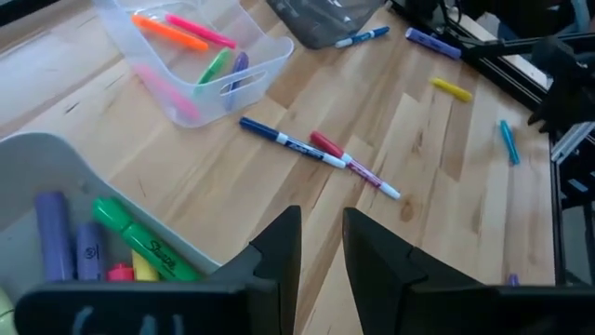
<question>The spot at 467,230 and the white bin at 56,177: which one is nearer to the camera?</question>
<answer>The white bin at 56,177</answer>
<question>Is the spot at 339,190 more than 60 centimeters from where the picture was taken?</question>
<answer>Nope</answer>
